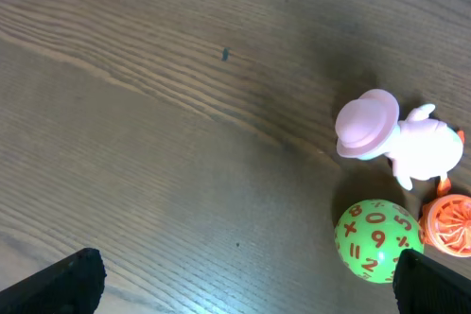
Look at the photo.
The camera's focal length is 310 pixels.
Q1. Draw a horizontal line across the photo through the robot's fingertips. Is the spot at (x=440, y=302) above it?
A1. no

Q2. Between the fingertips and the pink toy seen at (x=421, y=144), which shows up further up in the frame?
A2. the pink toy seen at (x=421, y=144)

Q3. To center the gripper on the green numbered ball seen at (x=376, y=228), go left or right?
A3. right

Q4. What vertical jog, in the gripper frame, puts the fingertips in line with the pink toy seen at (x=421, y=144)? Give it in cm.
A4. 3.1 cm down

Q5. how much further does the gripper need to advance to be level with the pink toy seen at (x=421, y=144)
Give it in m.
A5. approximately 0.166 m

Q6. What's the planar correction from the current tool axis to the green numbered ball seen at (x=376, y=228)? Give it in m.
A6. 0.100 m right, 0.074 m down

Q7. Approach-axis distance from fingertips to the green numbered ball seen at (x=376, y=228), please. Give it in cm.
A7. approximately 10.9 cm

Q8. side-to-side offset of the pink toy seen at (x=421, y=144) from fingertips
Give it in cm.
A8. 15.1 cm right

